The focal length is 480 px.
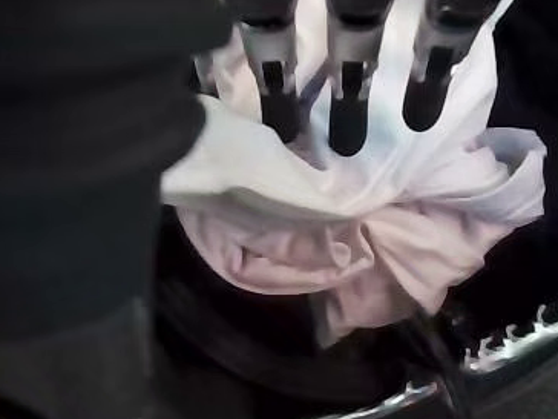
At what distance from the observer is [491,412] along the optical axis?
381 mm

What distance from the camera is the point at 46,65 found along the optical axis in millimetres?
49

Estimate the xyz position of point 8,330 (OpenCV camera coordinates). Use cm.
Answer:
(-3.7, 1.7, 6.6)

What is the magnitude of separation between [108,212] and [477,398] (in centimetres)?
40.9

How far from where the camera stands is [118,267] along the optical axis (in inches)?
2.67

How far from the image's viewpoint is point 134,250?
0.225 feet

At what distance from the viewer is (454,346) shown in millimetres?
393

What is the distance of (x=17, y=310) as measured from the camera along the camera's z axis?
0.211ft

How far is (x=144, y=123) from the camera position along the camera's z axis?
59mm

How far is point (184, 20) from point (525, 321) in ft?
1.143

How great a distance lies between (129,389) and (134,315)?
1.9 centimetres

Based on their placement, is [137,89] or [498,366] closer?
[137,89]

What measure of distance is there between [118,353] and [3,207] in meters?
0.034

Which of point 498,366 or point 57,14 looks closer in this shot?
point 57,14

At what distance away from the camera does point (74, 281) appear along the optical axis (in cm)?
6.5

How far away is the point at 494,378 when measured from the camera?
1.207 feet

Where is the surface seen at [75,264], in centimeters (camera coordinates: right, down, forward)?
(-2.6, 0.7, 6.3)

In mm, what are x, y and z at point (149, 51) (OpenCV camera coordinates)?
(-14, -17, 54)

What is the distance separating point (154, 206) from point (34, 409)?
1.70 inches
